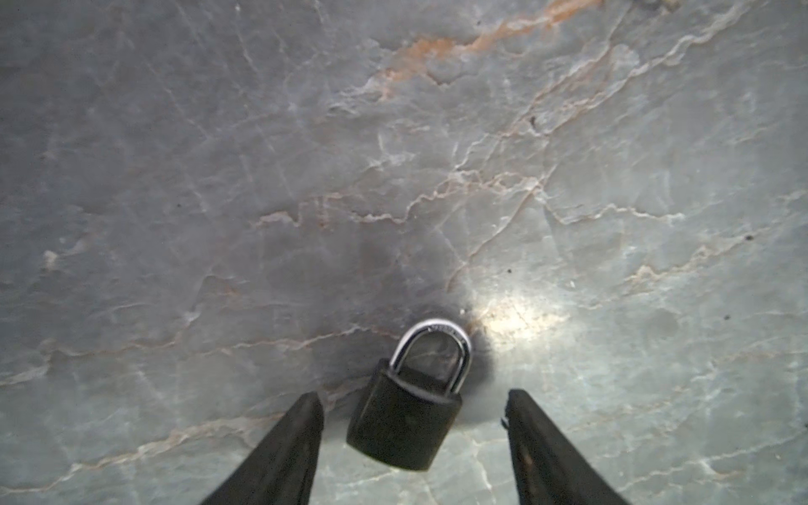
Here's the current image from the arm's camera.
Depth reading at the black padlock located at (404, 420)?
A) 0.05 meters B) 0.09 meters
B
